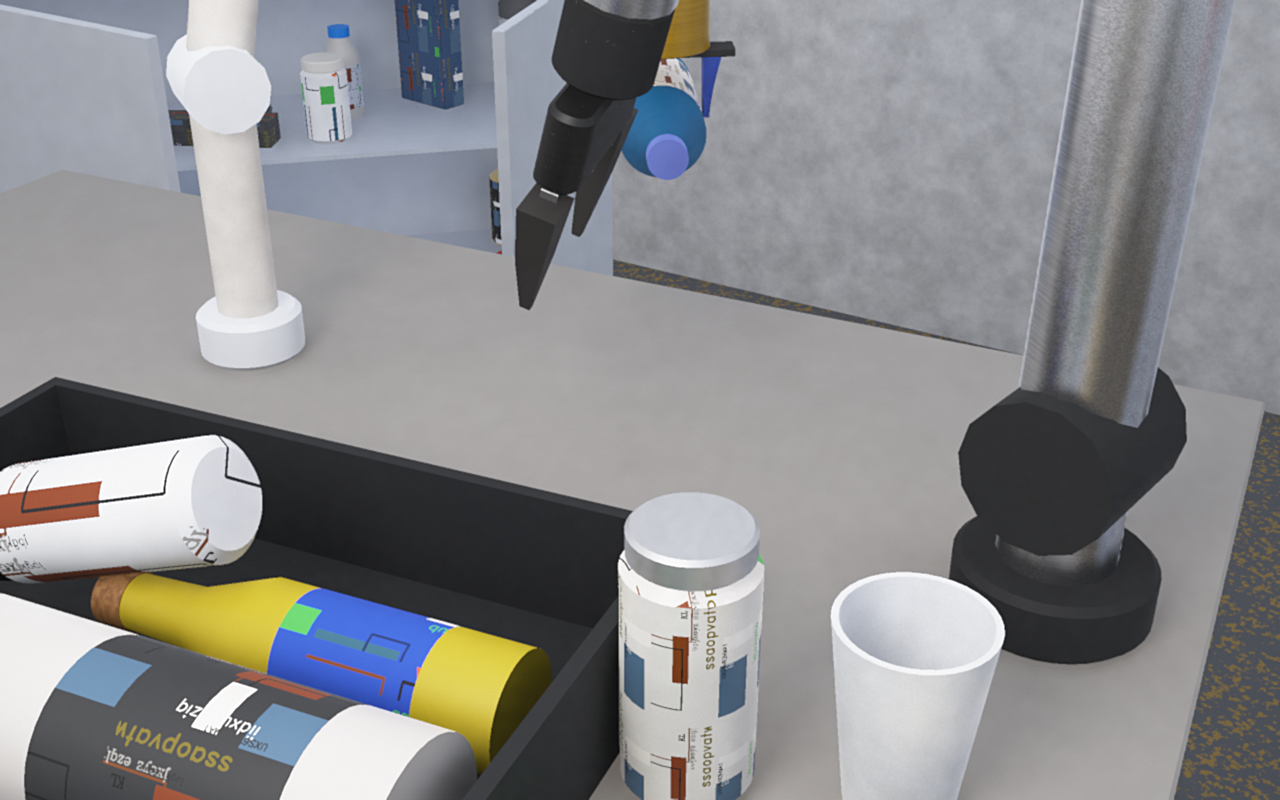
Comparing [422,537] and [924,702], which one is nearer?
[924,702]

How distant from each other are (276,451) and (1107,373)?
0.433 m

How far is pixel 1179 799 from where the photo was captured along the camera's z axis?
1872 millimetres

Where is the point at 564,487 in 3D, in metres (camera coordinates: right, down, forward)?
(-0.046, 0.053, 0.887)

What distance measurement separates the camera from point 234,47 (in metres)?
0.939

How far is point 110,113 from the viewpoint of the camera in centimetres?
158.3

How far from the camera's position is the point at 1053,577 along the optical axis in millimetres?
734

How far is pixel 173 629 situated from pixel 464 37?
1.629 meters

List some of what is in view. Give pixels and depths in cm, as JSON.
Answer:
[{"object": "bottle", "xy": [667, 125], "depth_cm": 105.8}]

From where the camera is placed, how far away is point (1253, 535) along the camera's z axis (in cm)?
242.3

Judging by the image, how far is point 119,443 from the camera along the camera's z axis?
33.15 inches

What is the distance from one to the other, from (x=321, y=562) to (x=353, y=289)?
39.2 cm

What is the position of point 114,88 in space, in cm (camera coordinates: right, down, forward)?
(-56.4, -33.4, 156.2)

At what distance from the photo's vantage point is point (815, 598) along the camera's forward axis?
78.5 centimetres

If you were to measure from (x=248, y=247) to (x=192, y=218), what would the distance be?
328 mm

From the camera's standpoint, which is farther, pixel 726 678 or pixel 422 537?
pixel 422 537

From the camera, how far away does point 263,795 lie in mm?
538

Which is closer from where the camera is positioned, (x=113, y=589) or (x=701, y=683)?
(x=701, y=683)
